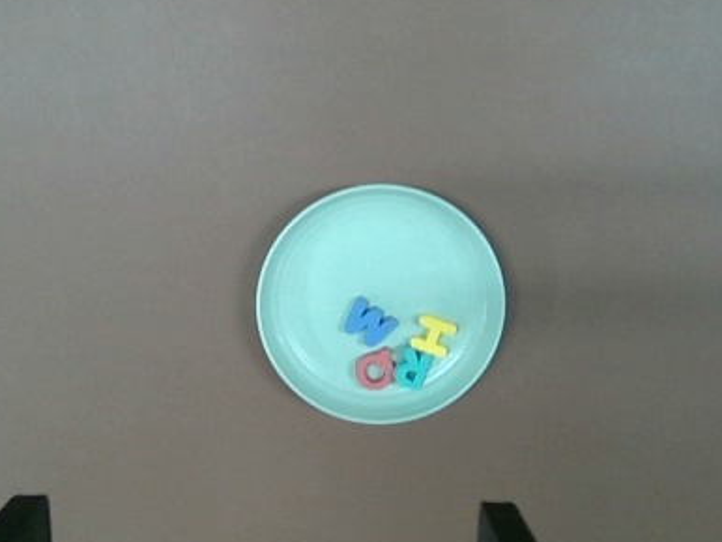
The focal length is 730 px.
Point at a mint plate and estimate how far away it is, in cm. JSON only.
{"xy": [363, 247], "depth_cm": 59.7}
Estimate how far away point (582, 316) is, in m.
0.607
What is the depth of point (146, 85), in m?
0.574
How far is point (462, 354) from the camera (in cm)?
60.5
